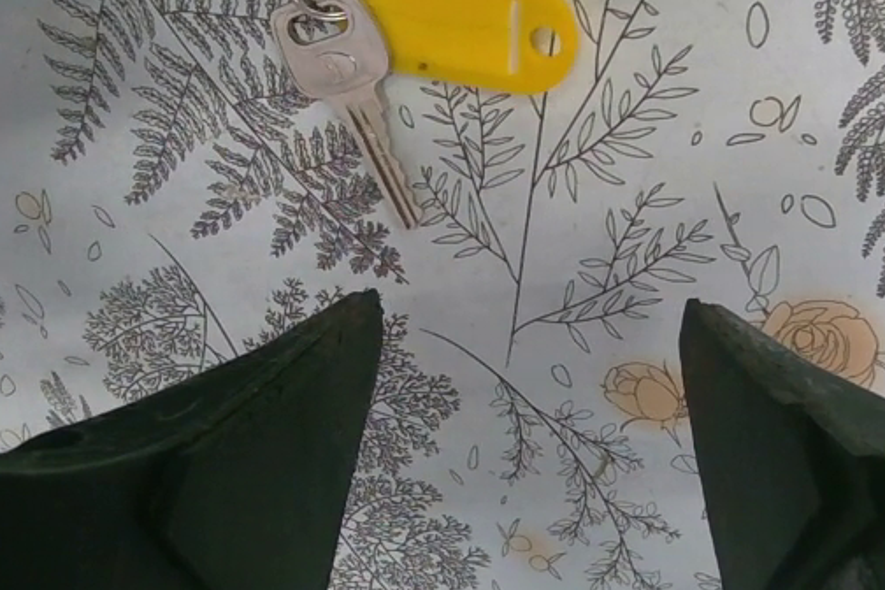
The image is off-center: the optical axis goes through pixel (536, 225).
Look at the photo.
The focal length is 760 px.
> Relative to the point where the closed fingertips meet, find the position of the yellow tag along the camera axes x forward, y right, z up. Give the answer in mm.
(-9, -9, 56)
> Could you work out the 3D offset from the gripper's fingertips to the bare key? Three numbers please, in mm, along the camera axes: x forward, y right, z up.
(5, -38, 52)
